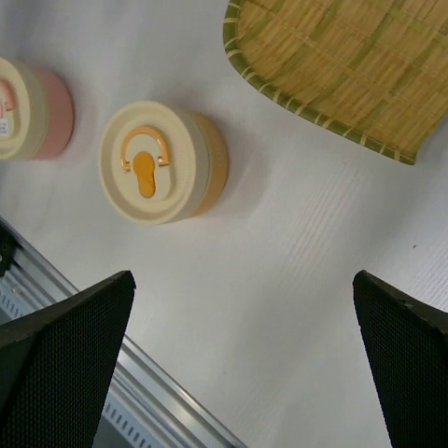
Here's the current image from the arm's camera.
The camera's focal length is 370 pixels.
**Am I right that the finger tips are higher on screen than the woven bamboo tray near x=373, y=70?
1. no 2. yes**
1

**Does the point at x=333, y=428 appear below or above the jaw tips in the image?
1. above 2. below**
2

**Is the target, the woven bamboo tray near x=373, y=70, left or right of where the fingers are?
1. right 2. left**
1

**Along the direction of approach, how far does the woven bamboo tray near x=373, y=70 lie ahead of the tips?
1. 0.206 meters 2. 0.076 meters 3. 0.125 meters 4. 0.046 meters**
1

